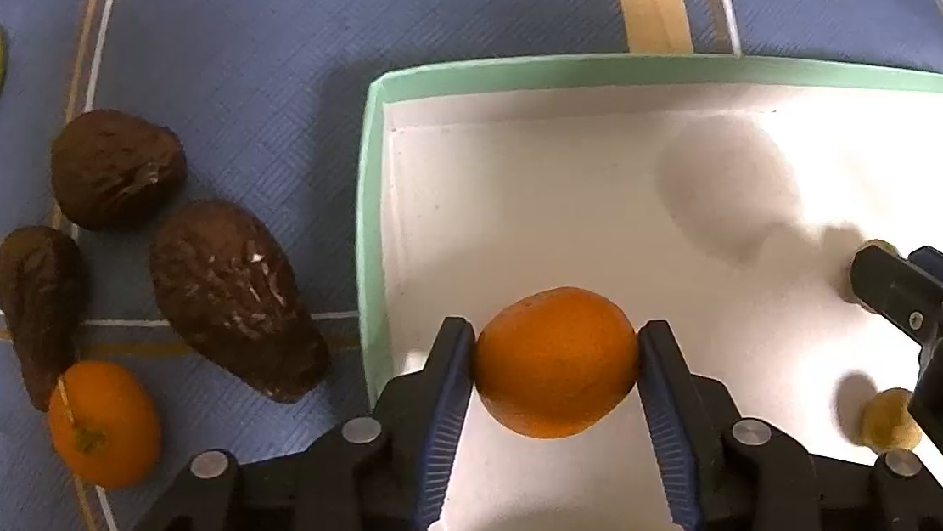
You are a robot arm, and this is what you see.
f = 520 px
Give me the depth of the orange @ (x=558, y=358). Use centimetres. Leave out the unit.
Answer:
10.3
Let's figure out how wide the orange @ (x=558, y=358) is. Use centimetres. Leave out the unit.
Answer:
3.7
